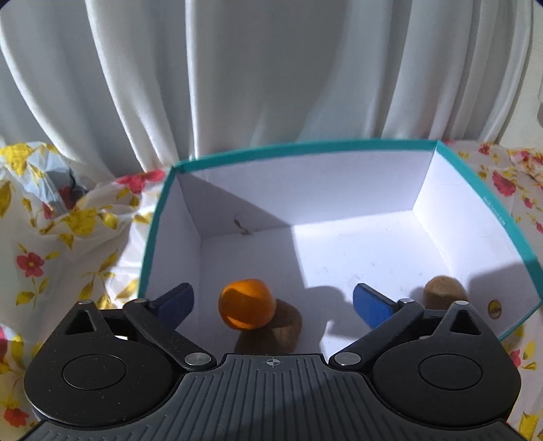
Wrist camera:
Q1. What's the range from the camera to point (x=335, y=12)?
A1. 25.6 centimetres

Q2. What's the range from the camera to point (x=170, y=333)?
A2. 7.2 centimetres

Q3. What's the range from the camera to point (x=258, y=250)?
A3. 27.6 centimetres

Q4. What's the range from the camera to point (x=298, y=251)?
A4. 27.1 centimetres

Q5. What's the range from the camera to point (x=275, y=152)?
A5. 22.4 centimetres

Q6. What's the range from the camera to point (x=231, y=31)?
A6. 24.7 centimetres

